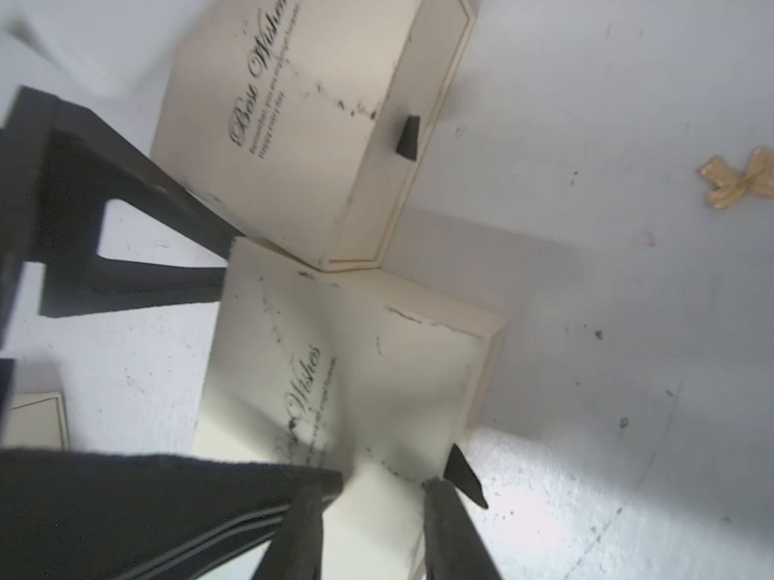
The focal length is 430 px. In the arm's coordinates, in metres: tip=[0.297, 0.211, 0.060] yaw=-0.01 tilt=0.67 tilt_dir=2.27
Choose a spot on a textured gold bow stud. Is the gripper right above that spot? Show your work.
Textured gold bow stud: pixel (760, 181)
Spot straight below the gripper: (379, 472)
Error right in the picture ~ 0.081 m
Error up in the picture ~ 0.068 m
Picture right, in the arm's axes = (cos(yaw), sin(yaw)) = (cos(-0.01), sin(-0.01)) = (1.000, -0.010)
Picture up, in the arm's axes = (-sin(yaw), cos(yaw)) = (0.010, 1.000)
Move = error right * picture right + error up * picture up = 0.081 * (1.000, -0.010) + 0.068 * (0.010, 1.000) = (0.082, 0.067) m
New position = tip + move = (0.297, 0.211) + (0.082, 0.067) = (0.379, 0.278) m
Distance to move = sqrt(0.082**2 + 0.067**2) = 0.106 m
Lined up (within 0.02 m)? 0.106 >= 0.02, so no
